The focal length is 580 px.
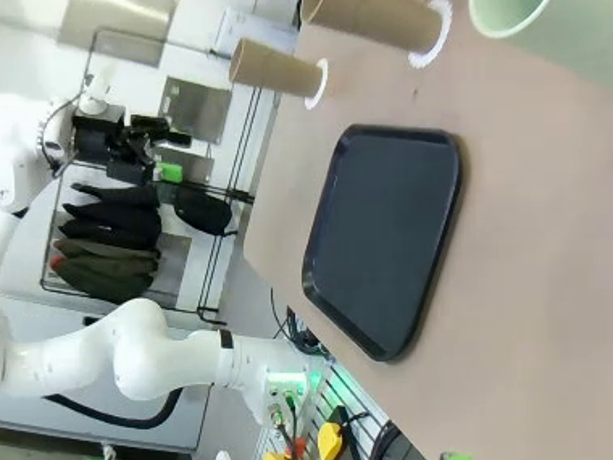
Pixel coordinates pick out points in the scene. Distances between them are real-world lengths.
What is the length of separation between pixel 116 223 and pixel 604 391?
397.8 cm

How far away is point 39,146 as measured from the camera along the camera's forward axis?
0.740 meters

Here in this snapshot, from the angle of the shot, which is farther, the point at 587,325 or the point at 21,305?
the point at 21,305

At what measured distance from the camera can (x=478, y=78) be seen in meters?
0.596

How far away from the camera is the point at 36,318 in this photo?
13.139 ft

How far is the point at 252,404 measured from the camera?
1.140 metres

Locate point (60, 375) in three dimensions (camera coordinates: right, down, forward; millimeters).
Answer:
(-449, 258, 975)

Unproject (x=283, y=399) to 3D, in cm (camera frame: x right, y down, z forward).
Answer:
(-4.4, 33.2, 111.4)

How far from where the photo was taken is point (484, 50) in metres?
0.592

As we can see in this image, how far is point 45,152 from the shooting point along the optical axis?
745 mm

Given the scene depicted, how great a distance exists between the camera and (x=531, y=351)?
44.6 centimetres

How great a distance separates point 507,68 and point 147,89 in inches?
163.81

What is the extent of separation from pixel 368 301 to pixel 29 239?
415.5cm

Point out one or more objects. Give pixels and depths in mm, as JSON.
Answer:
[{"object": "mint cup", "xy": [584, 16], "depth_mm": 281}]

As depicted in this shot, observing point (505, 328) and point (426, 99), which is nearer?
point (505, 328)

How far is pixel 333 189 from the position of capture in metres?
0.886

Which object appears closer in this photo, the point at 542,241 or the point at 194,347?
the point at 542,241

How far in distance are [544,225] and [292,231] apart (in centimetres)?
60.2
